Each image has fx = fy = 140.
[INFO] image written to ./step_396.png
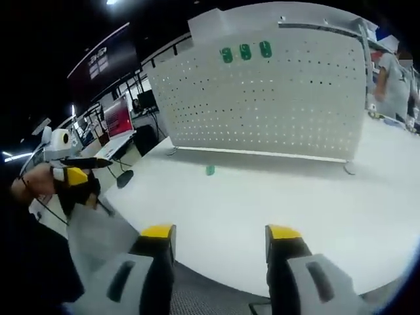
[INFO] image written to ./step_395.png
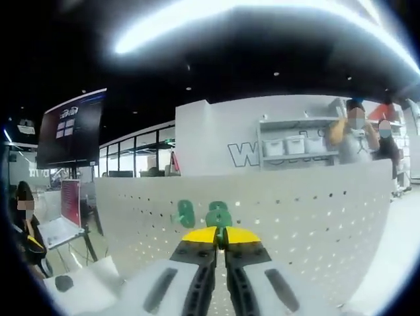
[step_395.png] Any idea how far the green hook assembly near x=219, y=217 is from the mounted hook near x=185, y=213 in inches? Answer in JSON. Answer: {"value_in": 3.4}
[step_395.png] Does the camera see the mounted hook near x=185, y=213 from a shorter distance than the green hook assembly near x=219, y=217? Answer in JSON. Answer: {"value": false}
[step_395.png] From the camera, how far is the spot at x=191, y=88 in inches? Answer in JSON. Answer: {"value_in": 95.6}
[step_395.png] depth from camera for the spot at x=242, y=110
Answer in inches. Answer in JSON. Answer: {"value_in": 106.1}
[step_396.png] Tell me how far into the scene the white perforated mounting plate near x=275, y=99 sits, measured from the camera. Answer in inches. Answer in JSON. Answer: {"value_in": 12.3}
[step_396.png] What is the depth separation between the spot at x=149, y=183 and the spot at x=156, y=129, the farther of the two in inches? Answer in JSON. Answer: {"value_in": 81.7}
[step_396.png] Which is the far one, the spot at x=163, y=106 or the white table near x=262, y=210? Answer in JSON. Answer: {"value": "spot at x=163, y=106"}
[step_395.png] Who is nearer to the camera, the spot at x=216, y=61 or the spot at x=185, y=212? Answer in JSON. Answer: {"value": "spot at x=185, y=212"}
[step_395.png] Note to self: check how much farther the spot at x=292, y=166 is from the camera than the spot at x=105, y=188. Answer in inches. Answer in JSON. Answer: {"value_in": 71.3}
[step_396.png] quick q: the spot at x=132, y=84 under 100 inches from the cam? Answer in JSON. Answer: {"value": false}
